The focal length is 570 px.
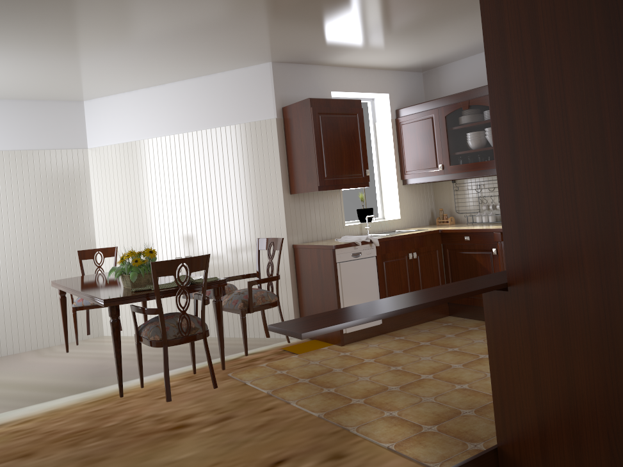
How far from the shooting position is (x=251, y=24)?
3.84 metres

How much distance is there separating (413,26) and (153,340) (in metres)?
2.95

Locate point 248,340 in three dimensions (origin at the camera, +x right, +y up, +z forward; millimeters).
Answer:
(-561, -952, 5128)

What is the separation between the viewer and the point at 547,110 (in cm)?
196

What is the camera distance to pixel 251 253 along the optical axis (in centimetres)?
515

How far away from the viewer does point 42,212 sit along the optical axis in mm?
5587

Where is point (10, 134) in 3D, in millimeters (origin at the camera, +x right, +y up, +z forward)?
(-2930, 962, 5427)

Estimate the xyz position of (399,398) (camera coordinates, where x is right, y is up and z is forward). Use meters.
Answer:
(0.51, -0.95, 3.33)

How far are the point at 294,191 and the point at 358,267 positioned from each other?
2.89 ft

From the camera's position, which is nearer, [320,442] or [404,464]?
[404,464]

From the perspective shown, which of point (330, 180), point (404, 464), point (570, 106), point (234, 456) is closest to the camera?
point (570, 106)

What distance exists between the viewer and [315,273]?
478cm

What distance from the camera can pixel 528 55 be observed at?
78.3 inches

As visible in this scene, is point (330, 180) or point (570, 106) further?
point (330, 180)

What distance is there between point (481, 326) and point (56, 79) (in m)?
4.22

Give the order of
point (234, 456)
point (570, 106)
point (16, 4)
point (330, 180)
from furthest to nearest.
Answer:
point (330, 180)
point (16, 4)
point (234, 456)
point (570, 106)

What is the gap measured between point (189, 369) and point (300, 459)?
1884 millimetres

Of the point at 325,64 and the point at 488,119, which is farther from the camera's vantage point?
the point at 325,64

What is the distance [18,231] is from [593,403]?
17.0 feet

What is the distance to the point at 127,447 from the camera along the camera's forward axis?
302 centimetres

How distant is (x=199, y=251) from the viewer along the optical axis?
17.6 feet

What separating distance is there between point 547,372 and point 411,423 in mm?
1051

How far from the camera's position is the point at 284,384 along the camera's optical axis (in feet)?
12.4
